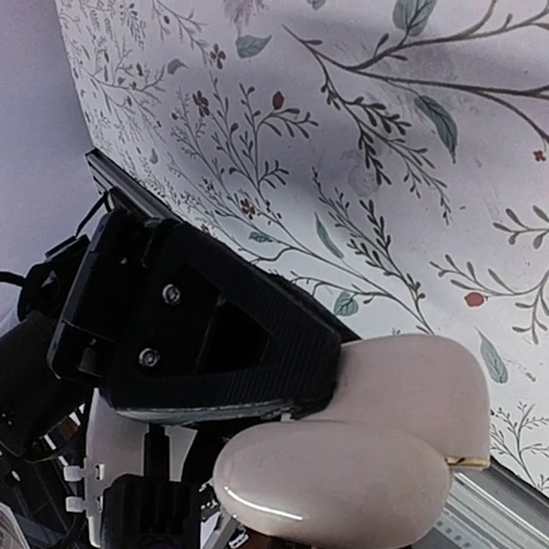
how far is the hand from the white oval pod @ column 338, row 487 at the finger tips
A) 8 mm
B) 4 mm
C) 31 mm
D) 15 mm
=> C) 31 mm
